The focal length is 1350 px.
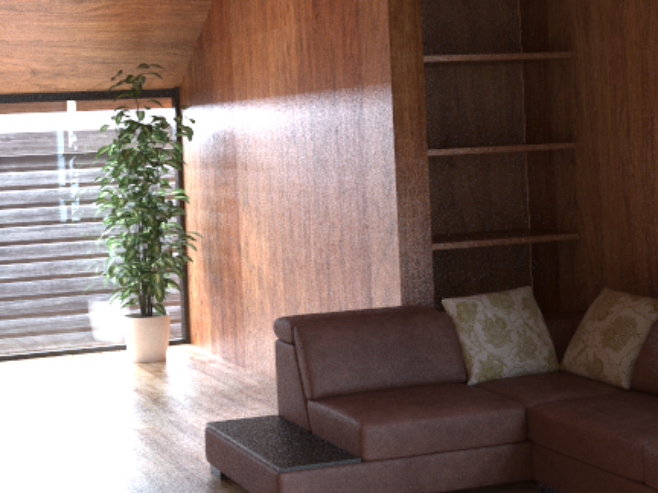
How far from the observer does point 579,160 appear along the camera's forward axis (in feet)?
18.7

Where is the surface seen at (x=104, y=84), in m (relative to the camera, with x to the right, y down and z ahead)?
(-1.33, -0.96, 7.89)

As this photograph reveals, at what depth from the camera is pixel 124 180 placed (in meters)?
7.51

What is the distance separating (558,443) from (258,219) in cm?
277

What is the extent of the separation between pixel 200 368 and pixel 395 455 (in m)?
2.97

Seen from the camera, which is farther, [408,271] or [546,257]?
[546,257]

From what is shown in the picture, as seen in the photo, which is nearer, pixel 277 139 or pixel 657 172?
pixel 657 172

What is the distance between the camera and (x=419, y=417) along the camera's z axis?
456 cm

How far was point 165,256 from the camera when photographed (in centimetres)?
751

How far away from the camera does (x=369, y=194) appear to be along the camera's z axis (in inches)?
222

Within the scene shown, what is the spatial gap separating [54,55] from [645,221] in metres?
3.64

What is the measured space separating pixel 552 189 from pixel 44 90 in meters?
3.28

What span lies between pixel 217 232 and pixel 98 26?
1.33m

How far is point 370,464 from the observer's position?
4.50 m

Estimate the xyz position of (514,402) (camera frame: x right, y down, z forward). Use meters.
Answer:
(0.62, 0.52, 4.72)

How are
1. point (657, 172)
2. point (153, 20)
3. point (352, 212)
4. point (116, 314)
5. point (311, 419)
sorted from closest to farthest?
point (311, 419)
point (657, 172)
point (352, 212)
point (153, 20)
point (116, 314)

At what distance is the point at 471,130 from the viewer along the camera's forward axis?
5.99 metres

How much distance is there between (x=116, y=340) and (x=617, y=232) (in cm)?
360

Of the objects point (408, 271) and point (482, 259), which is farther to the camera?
point (482, 259)

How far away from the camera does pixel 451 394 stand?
481 centimetres

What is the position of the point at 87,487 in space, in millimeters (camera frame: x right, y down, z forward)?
(-877, 872, 4942)

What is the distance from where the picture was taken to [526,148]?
5623mm

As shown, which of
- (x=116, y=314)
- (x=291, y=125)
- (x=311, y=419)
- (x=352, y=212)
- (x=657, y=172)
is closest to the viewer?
(x=311, y=419)
